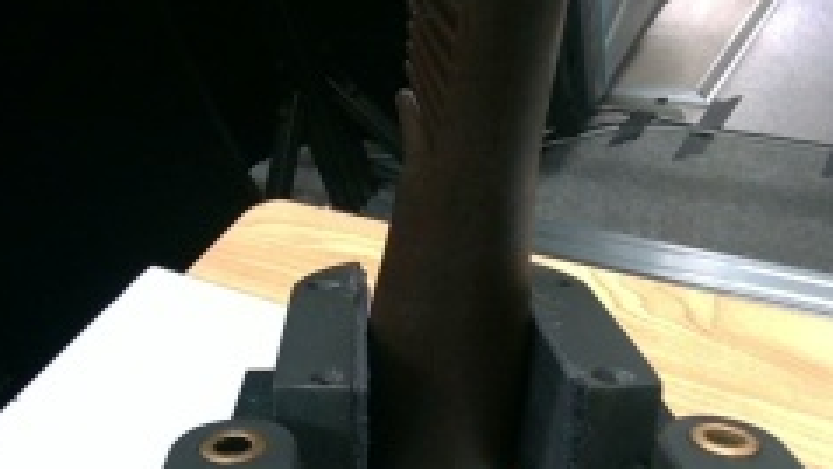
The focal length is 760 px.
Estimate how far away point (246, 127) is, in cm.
132.5
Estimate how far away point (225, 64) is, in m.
1.25
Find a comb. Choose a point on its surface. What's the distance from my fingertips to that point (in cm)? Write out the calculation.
Where the fingertips would meet: pixel (440, 390), depth ~ 11.2 cm
Comb: pixel (463, 152), depth ~ 8.3 cm
Forward = object depth - fingertip depth = 8.3 - 11.2 = -2.9 cm
Right of the fingertips ~ 0.0 cm
Down from the fingertips ~ -2.8 cm
Straight-line distance = sqrt(forward**2 + right**2 + down**2) = sqrt((-2.9)**2 + 0.0**2 + (-2.8)**2) = 4.0 cm
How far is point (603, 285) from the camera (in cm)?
41.9
